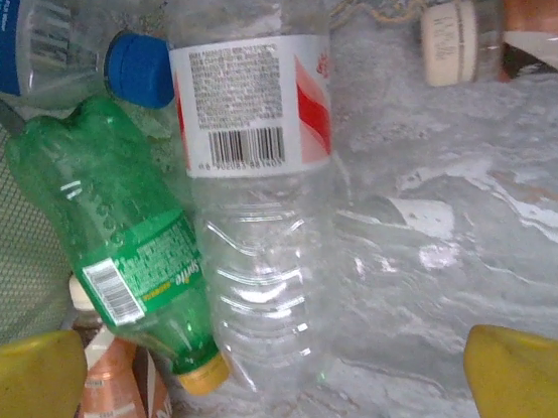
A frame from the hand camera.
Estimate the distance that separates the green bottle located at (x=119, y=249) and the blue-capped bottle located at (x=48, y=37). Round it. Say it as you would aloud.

Four inches

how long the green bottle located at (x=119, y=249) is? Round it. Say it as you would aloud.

Six inches

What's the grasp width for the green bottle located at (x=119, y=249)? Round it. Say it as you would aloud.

Two inches

